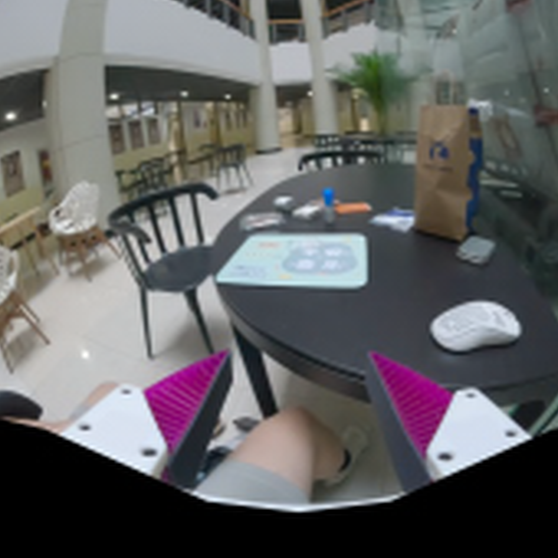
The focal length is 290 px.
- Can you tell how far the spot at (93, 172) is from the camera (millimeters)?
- Around 2986 millimeters
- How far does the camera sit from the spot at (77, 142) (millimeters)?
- Around 2602 millimeters
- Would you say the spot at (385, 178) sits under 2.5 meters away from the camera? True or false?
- True
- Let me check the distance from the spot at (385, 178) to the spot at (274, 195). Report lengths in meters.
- Around 0.487 meters
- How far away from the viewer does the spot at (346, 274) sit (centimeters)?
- Around 47.0 centimeters
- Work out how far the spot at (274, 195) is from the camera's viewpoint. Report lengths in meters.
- Around 1.011 meters
